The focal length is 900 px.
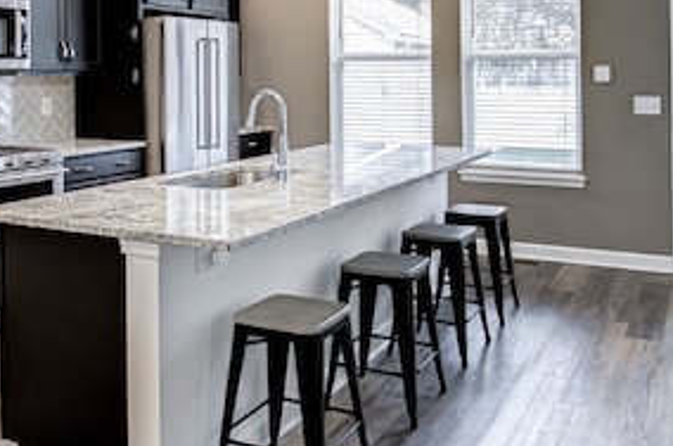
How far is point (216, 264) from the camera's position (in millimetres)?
2985

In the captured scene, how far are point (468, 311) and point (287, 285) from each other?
201 centimetres

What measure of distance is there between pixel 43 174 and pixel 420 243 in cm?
218

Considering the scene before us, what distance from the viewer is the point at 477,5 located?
22.2 feet

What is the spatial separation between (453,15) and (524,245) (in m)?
1.81

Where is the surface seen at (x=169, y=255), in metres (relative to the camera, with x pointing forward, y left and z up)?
(2.71, 0.50, -0.10)

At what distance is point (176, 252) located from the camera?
2750mm

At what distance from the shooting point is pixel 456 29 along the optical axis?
22.4ft

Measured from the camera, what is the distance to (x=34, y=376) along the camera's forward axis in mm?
2986

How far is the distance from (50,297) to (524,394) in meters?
2.05

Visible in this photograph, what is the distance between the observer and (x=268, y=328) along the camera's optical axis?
2.82 metres

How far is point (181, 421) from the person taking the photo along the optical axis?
2.83 meters

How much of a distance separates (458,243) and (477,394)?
78cm

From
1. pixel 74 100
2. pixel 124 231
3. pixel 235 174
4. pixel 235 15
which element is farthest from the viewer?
pixel 235 15

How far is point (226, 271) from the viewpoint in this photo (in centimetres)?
306

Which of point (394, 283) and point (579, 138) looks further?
point (579, 138)

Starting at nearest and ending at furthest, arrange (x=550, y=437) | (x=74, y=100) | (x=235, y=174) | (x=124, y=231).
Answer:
(x=124, y=231), (x=550, y=437), (x=235, y=174), (x=74, y=100)

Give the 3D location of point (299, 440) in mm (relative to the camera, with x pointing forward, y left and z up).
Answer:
(3428, 141, -827)

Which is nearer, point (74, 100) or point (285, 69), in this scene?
point (74, 100)

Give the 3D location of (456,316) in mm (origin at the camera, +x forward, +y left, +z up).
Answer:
(4298, -569, -446)

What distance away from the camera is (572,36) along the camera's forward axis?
650 cm

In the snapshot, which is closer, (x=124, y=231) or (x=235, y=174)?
(x=124, y=231)

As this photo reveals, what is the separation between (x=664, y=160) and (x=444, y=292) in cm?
187
